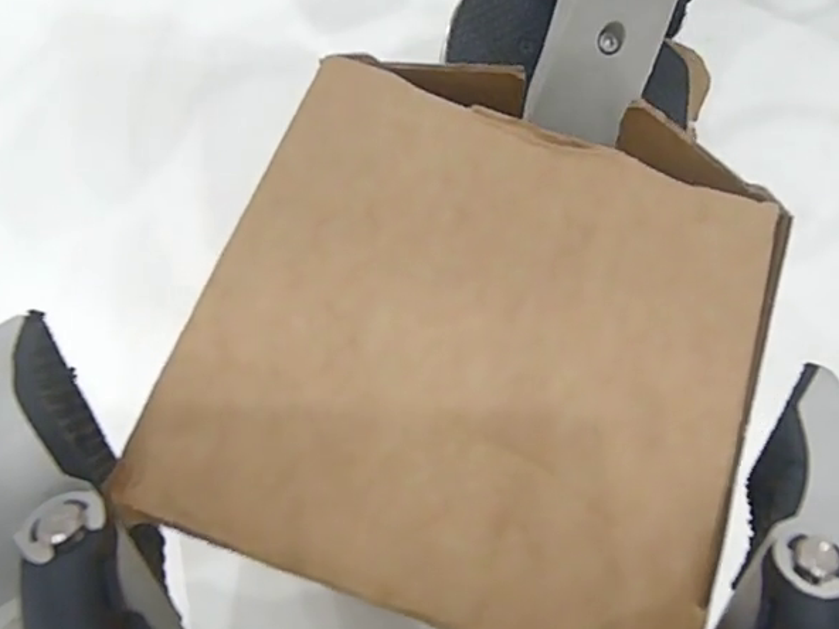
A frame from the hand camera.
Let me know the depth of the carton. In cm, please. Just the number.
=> 9.2
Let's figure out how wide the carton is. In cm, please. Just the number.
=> 7.9
